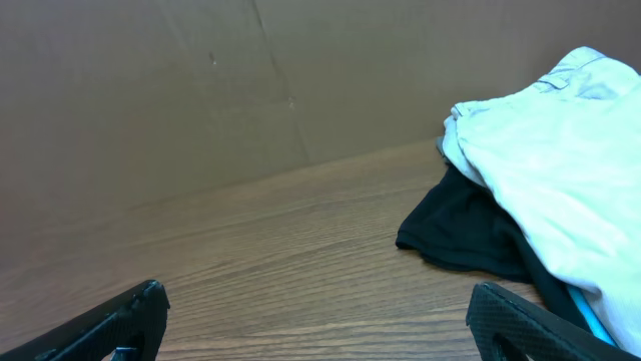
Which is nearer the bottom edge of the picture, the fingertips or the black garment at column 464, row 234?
the fingertips

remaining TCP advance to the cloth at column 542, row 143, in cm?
26.2 cm

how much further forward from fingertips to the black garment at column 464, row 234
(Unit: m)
0.206 m

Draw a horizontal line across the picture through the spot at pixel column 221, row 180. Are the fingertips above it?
no

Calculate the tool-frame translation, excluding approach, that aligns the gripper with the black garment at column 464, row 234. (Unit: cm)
14.8 cm right, then 11.7 cm down

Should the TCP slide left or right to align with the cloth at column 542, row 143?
right

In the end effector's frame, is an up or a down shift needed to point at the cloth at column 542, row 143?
down

